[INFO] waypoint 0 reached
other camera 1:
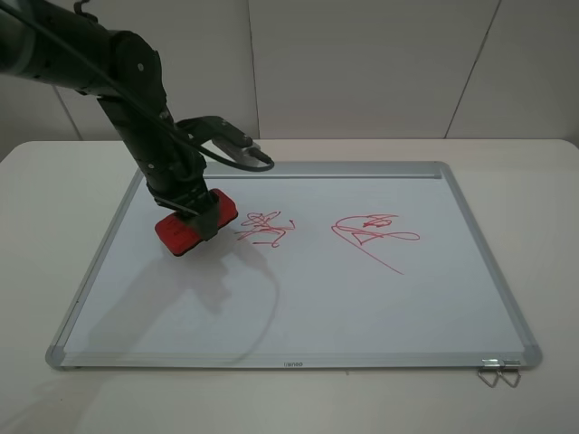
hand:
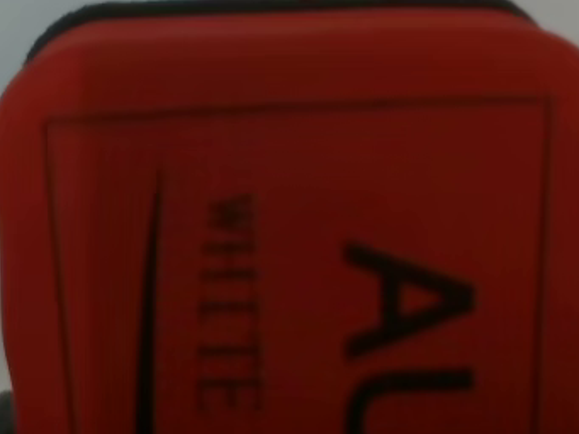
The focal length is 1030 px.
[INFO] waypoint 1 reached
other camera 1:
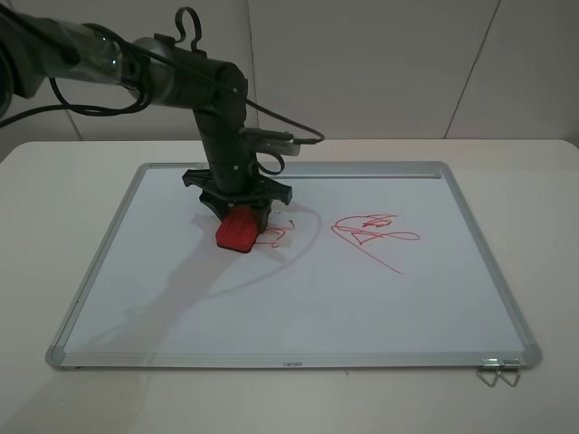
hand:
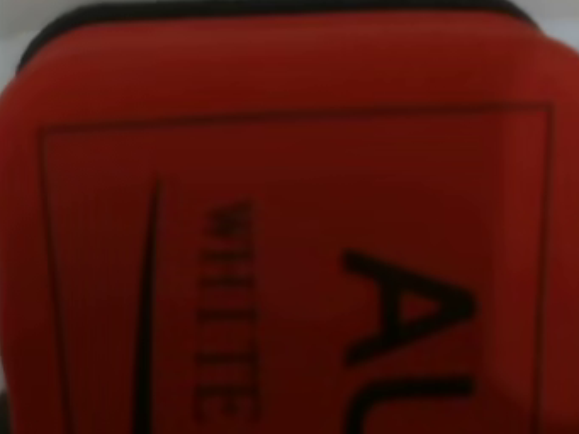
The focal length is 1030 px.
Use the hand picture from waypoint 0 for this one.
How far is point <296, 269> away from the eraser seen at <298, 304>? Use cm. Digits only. 0.3
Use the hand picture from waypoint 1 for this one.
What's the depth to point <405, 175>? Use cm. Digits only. 8.4
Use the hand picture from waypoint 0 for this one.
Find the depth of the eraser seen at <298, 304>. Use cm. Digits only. 8.8
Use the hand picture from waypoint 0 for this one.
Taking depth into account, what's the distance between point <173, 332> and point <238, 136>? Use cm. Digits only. 1.8
